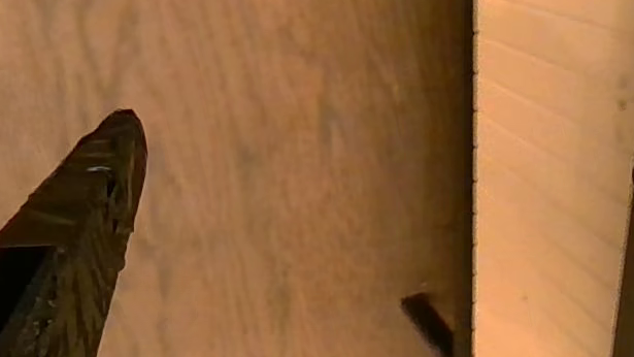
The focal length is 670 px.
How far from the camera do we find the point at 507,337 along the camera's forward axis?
0.38 m

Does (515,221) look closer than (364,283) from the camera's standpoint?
Yes

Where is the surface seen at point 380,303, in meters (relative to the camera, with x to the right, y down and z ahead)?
(0.054, 0.105, 0.551)

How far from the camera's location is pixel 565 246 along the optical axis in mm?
305

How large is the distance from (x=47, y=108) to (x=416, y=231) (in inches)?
11.35

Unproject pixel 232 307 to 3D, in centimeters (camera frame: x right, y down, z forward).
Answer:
(-6.4, 9.9, 50.6)

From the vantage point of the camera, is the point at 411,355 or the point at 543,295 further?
the point at 411,355

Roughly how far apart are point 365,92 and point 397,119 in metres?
0.04

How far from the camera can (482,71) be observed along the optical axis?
0.34 meters

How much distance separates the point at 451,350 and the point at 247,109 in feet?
0.77

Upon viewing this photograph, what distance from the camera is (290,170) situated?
477 mm

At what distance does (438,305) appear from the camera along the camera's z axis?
545 mm

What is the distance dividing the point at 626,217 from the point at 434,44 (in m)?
0.24

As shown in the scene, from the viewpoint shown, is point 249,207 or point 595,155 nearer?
point 595,155

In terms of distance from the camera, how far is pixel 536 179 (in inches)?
12.47

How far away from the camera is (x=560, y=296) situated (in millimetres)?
319

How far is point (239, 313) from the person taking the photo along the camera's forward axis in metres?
0.51

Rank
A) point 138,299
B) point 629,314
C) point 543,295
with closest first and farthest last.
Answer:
point 629,314 < point 543,295 < point 138,299

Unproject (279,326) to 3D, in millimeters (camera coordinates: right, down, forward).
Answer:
(-29, 118, 527)

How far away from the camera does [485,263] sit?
390 mm

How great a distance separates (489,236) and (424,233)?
0.519 ft

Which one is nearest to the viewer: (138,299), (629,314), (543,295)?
(629,314)

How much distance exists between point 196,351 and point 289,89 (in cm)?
21.4
